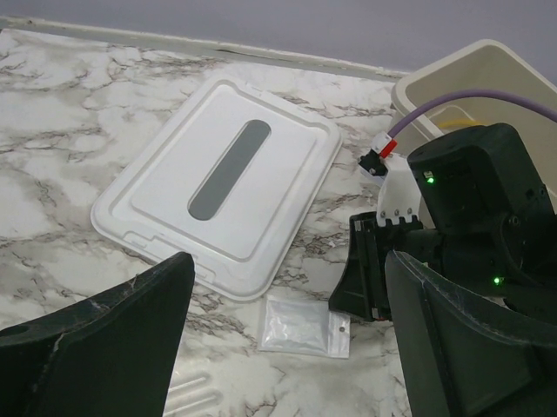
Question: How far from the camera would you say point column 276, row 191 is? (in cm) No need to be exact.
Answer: 47 cm, roughly.

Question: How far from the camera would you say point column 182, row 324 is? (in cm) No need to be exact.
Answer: 14 cm, roughly.

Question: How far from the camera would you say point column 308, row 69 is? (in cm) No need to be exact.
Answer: 61 cm, roughly.

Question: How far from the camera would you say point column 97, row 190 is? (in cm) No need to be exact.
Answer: 46 cm, roughly.

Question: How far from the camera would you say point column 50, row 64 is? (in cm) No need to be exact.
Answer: 54 cm, roughly.

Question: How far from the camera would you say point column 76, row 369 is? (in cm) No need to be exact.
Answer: 7 cm, roughly.

